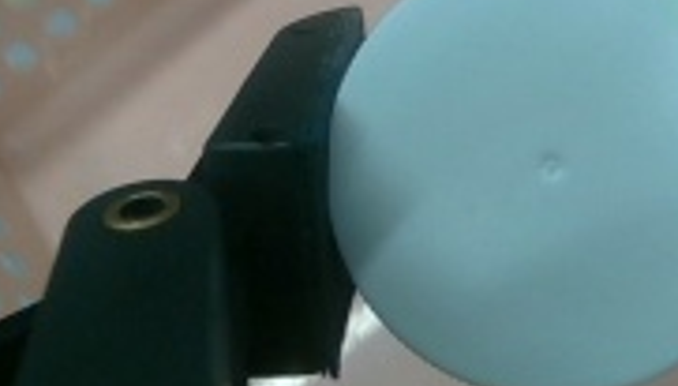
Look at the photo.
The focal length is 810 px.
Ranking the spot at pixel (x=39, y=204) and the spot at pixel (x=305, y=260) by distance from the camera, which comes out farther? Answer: the spot at pixel (x=39, y=204)
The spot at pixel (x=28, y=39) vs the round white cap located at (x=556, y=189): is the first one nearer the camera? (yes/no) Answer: no
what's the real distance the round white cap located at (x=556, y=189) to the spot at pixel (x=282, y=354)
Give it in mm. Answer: 35 mm
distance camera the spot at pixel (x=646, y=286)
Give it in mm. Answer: 83 mm
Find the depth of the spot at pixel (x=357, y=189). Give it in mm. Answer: 91 mm
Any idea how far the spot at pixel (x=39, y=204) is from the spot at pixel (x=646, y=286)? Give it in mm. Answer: 214 mm
